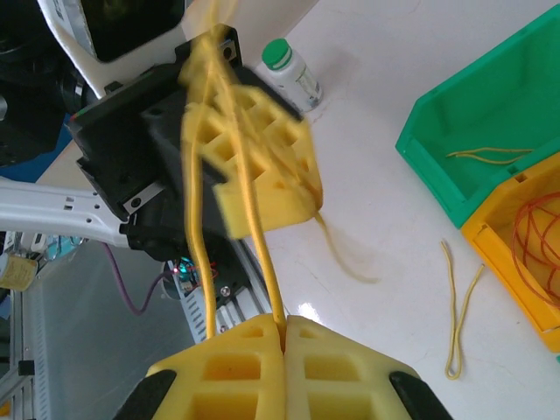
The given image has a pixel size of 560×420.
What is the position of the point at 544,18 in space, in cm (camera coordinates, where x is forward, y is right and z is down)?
(30.8, 24.0, -17.2)

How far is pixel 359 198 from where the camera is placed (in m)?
0.429

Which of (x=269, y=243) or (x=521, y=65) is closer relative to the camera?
(x=521, y=65)

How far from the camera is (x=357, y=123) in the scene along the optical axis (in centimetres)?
46.9

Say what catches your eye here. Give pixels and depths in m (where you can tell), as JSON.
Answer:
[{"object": "white bottle", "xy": [293, 73], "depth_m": 0.457}, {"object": "loose yellow strand", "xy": [459, 325]}]

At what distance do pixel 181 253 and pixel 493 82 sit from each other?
40.6cm

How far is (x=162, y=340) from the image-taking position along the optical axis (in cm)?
51.7

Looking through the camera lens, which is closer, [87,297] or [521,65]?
[521,65]

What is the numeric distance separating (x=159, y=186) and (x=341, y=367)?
0.467 ft

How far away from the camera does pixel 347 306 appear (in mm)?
390

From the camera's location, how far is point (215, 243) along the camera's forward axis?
505 mm

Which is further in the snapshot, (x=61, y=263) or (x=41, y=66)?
(x=61, y=263)

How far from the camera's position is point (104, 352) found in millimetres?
575

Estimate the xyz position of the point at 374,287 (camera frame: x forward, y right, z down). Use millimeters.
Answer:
(381, 107, 86)

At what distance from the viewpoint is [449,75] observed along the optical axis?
423 mm

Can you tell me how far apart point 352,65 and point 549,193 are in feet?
1.049

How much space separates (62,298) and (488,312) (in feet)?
2.444

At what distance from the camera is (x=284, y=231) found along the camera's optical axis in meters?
0.470
